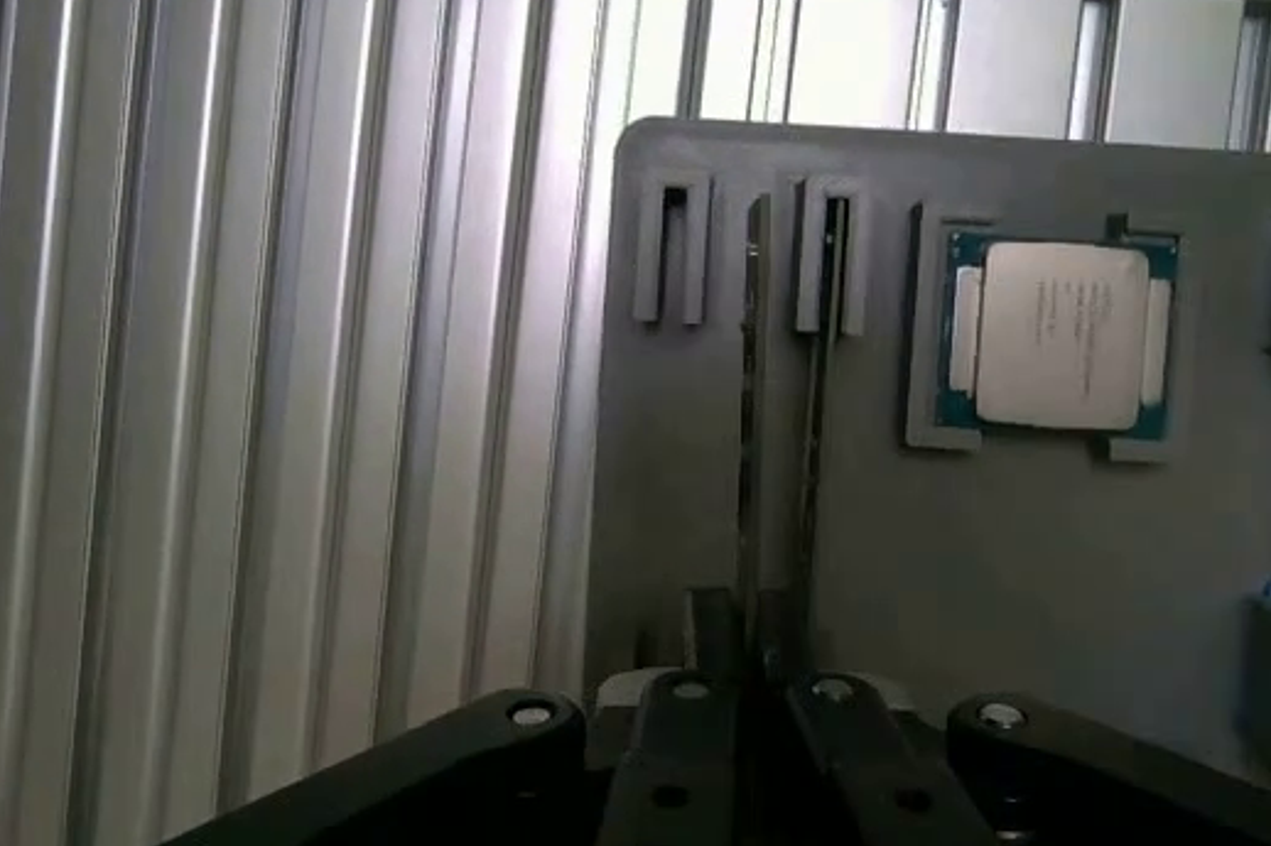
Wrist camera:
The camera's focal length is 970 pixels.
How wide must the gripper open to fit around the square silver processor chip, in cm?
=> Around 3.8 centimeters
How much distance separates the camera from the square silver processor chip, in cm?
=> Around 21.9 centimeters
